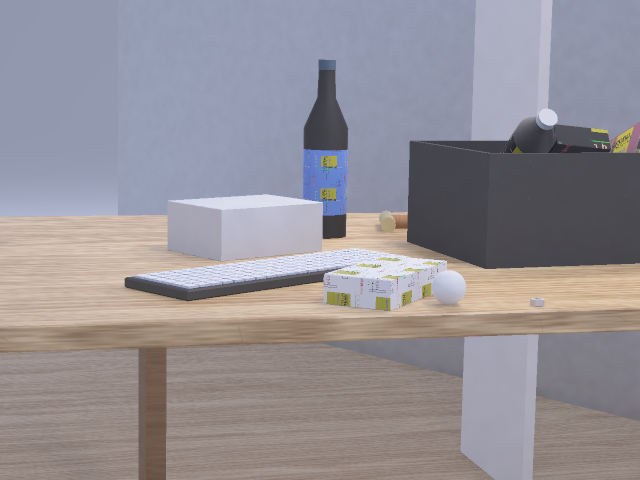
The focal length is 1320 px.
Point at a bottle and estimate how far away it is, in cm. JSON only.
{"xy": [327, 154], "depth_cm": 222.3}
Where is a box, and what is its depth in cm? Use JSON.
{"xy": [244, 227], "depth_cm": 198.6}
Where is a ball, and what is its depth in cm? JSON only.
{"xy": [449, 287], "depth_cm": 162.6}
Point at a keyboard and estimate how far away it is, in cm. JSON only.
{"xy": [248, 275], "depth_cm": 174.1}
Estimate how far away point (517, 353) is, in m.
3.777
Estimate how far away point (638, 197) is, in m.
2.011
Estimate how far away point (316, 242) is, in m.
2.082
